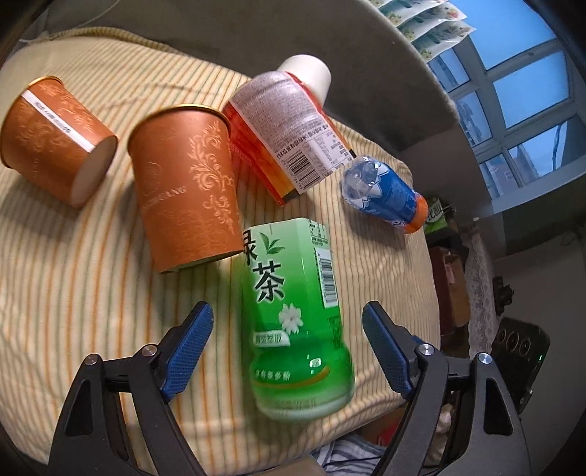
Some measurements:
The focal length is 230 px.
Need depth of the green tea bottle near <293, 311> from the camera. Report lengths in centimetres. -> 11.3
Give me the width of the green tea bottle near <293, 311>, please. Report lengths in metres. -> 0.051
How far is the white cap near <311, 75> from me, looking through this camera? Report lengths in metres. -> 0.197
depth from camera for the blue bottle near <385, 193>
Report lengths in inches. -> 8.8
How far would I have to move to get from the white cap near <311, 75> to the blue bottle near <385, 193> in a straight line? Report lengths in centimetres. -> 15.6
